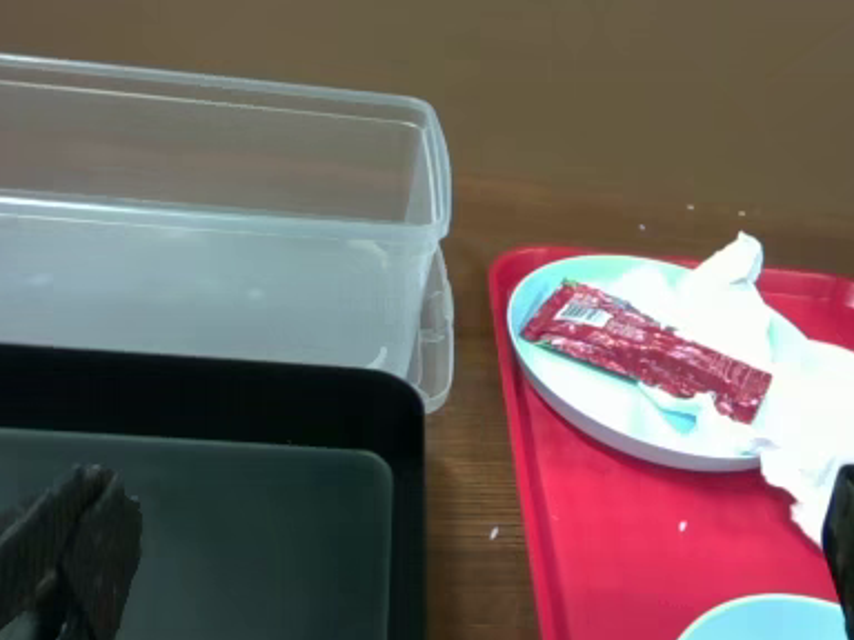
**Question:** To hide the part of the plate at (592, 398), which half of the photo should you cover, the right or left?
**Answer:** right

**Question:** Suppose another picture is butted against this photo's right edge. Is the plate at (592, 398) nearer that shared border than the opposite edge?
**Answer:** yes

